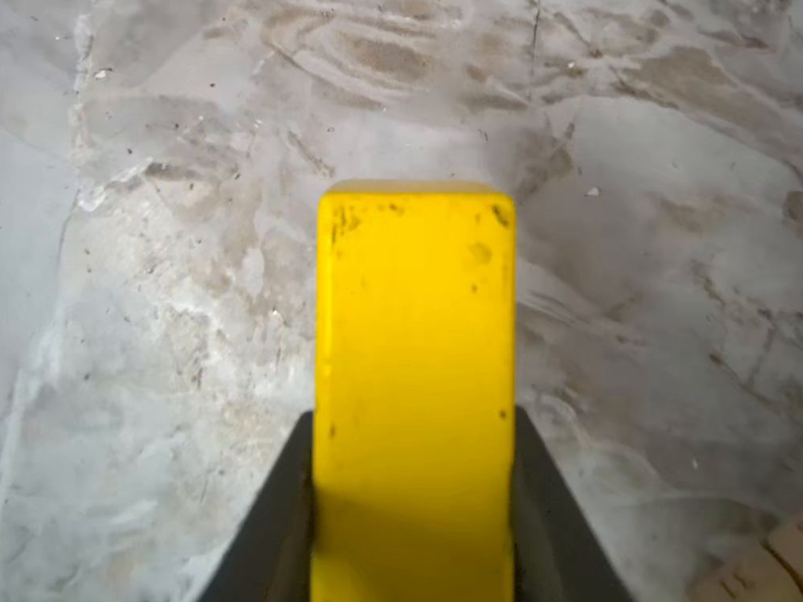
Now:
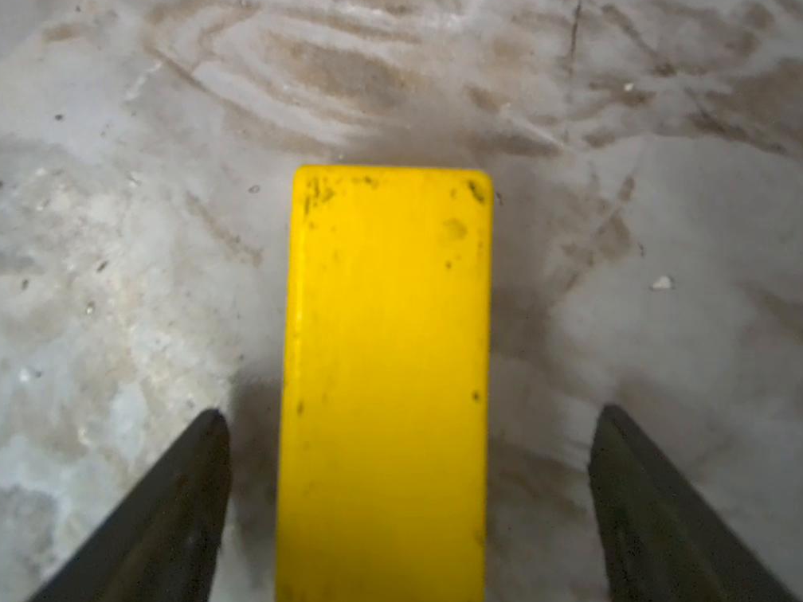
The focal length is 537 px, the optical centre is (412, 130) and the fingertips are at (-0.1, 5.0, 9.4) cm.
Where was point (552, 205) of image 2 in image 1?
[521, 141]
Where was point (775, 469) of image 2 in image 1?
[670, 315]
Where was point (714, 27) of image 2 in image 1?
[629, 26]
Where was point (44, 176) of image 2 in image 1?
[203, 121]
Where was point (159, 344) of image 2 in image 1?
[271, 225]
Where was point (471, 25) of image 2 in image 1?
[467, 26]
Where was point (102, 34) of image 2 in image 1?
[238, 34]
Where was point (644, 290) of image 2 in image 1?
[581, 196]
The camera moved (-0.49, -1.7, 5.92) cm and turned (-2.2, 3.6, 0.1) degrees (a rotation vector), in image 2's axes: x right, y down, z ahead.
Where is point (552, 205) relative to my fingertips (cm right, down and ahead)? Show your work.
Same point in image 1: (521, 141)
Lens distortion: small
Without the rotation = (521, 141) rotated by (2.2, -3.6, -0.1) degrees = (486, 120)
Parallax in y = 120 - 205 = -85 px
Pixels from centre = 120 - 130 = -10 px
Depth = (focal length * move down - pixels from centre * move ahead) / parallax = (537 * (-1.7) - (-10) * 5.92) / (-85) = (-912.9 - (-59.2)) / (-85) = -853.7 / (-85) = 10.0 cm
Right of the camera = (x - centre x) * depth / focal length = (552 - 412) * 10.0 / 537 = 2.6 cm
Down from the camera = (y - centre y) * depth / focal length = (205 - 130) * 10.0 / 537 = 1.4 cm
Offset = (right, down, depth) - fingertips = (2.6, 1.4, 10.0) - (-0.1, 5.0, 9.4) = (2.7, -3.6, 0.6) cm
Would closing now pinch that exact spot? no
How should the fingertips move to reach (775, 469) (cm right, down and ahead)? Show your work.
Same point in image 1: (670, 315)
Lens distortion: small
Without the rotation = (670, 315) rotated by (2.2, -3.6, -0.1) degrees = (627, 287)
Parallax in y = 287 - 469 = -182 px
Pixels from centre = 287 - 130 = 157 px
Depth = (focal length * move down - pixels from centre * move ahead) / parallax = (537 * (-1.7) - 157 * 5.92) / (-182) = (-912.9 - 929.44) / (-182) = -1842.34 / (-182) = 10.1 cm
Right of the camera ~ 6.9 cm
Down from the camera ~ 6.0 cm
Offset = (right, down, depth) - fingertips = (6.9, 6.0, 10.1) - (-0.1, 5.0, 9.4) = (7.0, 1.0, 0.7) cm
Would closing now pinch that exact spot? no
